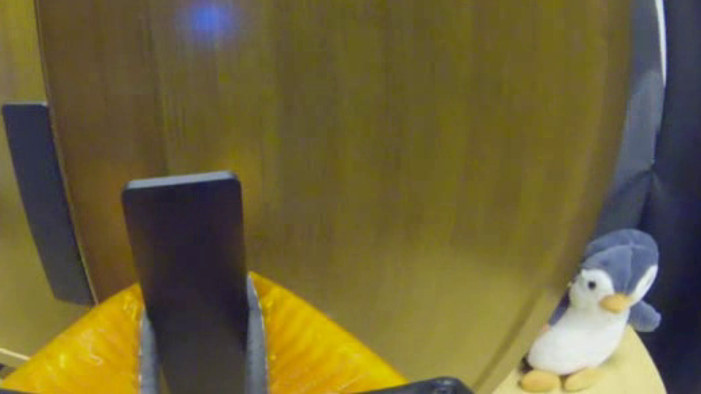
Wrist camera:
1. How far apart are the surface at 127,45 and the door panel at 332,24 in real space, point to point?
1. 2.7 inches
2. 4.6 inches
3. 8.0 inches
4. 1.5 inches
1
2. Let me know the depth of the door panel at 332,24.
1. 5.1 inches
2. 8.0 inches
1
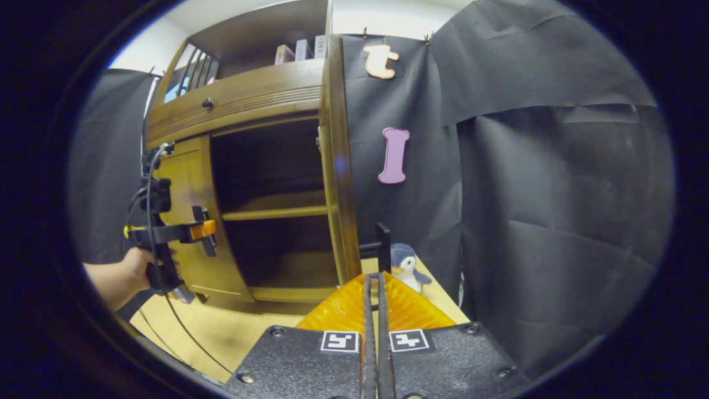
3. How far apart are the plush penguin at 405,263 and the surface at 475,240 in real space, point to point?
1. 7.4 inches
2. 12.1 inches
3. 20.0 inches
3
4. Let me know the depth of the plush penguin at 405,263.
1. 19.3 inches
2. 39.5 inches
3. 27.6 inches
4. 13.5 inches
1
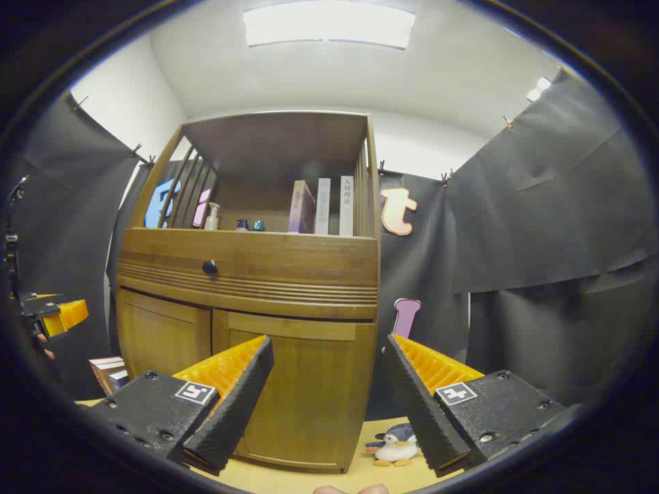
5. How far apart are the surface at 244,259 and the brown wooden double-door shoe cabinet at 252,322 in real space, point to point?
1. 16.4 inches
2. 30.9 inches
3. 8.7 inches
4. 4.6 inches
4
6. Let me know the depth of the surface at 351,90.
1. 110.5 inches
2. 61.1 inches
2
